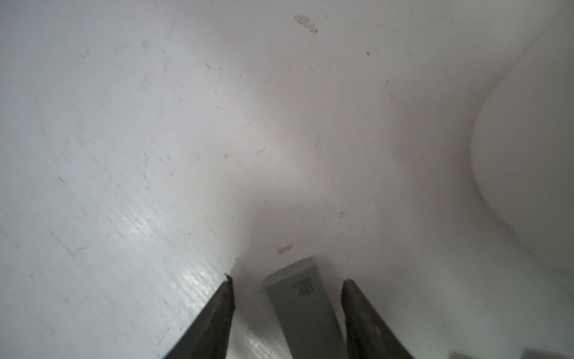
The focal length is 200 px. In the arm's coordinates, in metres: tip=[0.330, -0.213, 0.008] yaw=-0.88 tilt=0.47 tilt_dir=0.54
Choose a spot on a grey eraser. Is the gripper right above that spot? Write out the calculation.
Grey eraser: at (302, 298)
Where the gripper would land: (285, 289)
Error right in the image ≈ 0.006 m
Error up in the image ≈ 0.001 m
Image right, in the arm's axes = (cos(yaw), sin(yaw)) = (cos(-0.88), sin(-0.88)) = (0.637, -0.771)
Image up, in the arm's axes = (-sin(yaw), cos(yaw)) = (0.771, 0.637)
Move = error right · image right + error up · image up = 0.006 · (0.637, -0.771) + 0.001 · (0.771, 0.637) = (0.005, -0.004) m
Goal = tip + move = (0.330, -0.213) + (0.005, -0.004) = (0.335, -0.217) m
Length of the move = √(0.005² + (-0.004)²) = 0.006 m
Lined up (within 0.02 m)? 0.006 < 0.02, so yes
